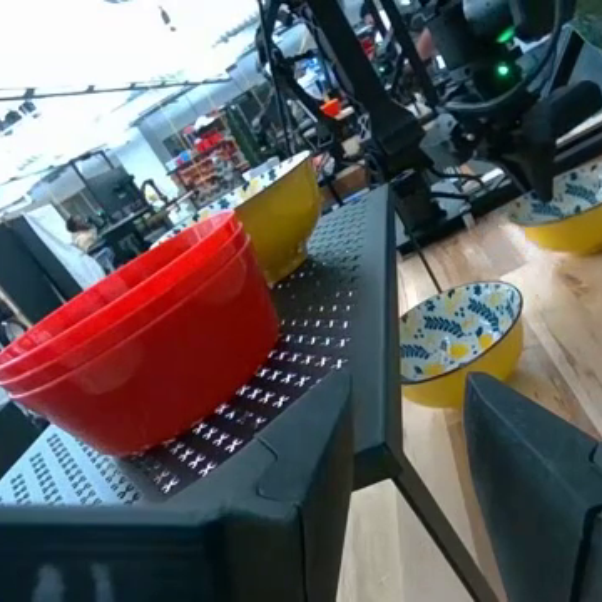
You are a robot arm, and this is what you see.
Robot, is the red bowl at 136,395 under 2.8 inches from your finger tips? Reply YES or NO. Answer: NO
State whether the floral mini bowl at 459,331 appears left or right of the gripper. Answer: Right
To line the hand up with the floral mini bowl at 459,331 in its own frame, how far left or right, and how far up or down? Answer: 2 inches right, then 4 inches down
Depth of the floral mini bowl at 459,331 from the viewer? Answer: 17 inches
